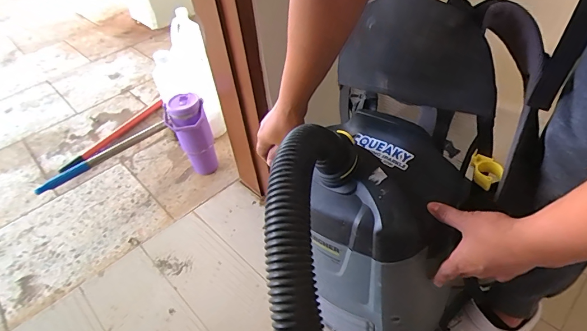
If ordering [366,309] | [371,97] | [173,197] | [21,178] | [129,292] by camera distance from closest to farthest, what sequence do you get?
[366,309] < [371,97] < [129,292] < [173,197] < [21,178]

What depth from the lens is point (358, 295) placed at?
0.504m

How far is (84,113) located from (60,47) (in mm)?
679

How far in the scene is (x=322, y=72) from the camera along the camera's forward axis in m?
0.444

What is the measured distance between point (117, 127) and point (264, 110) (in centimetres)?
76.2

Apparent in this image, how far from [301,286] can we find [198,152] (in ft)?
2.502

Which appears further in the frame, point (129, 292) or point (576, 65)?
point (129, 292)

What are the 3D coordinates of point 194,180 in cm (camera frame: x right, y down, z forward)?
(-28.5, 4.3, 103.7)

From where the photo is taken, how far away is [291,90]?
0.460 m

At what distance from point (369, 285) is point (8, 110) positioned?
1.626m

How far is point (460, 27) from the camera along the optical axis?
43.0 centimetres

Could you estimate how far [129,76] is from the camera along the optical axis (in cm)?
154.7

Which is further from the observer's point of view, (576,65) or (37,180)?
(37,180)

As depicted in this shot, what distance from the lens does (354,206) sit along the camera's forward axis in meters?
0.435

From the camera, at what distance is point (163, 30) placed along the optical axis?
5.895 feet

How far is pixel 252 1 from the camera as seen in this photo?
0.599m

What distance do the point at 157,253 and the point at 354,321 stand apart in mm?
517

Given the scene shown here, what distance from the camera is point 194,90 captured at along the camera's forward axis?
4.361 ft

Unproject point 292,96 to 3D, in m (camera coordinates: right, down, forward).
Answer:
(-0.002, -0.088, 0.465)

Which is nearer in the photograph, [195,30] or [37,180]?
[37,180]

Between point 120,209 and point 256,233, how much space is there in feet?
1.294

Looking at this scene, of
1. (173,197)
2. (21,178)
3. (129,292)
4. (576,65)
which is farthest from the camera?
(21,178)

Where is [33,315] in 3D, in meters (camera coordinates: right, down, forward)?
(-0.546, 0.313, 0.759)
